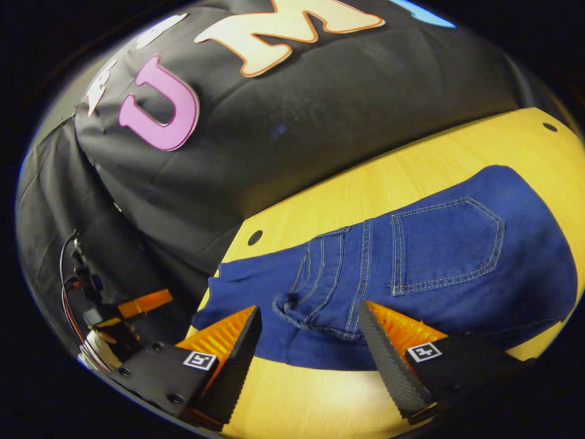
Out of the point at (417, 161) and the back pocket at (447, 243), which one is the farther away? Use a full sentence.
Comparing how far the point at (417, 161) and the back pocket at (447, 243) are from the camera, the farther is the point at (417, 161).
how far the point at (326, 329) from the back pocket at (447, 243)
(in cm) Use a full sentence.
The point at (326, 329) and the back pocket at (447, 243) sit about 16.4 cm from each other.
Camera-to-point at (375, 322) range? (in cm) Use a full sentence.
Along the camera's viewing axis, the point at (375, 322) is 9.9 cm out.
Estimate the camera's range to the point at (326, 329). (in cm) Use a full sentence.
The distance between the lens and the point at (326, 329) is 17.3 cm.
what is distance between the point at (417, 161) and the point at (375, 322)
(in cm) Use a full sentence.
distance from the point at (417, 161) to the point at (375, 322) is roughly 34.5 cm
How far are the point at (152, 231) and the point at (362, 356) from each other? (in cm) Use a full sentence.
The real-world distance between the point at (152, 231) and the point at (362, 356) is approximately 96.6 cm.
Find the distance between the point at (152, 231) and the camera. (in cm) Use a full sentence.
The depth of the point at (152, 231) is 75.2 cm.
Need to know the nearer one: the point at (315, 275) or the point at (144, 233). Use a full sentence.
Comparing the point at (315, 275) with the point at (144, 233), the nearer to the camera is the point at (315, 275).
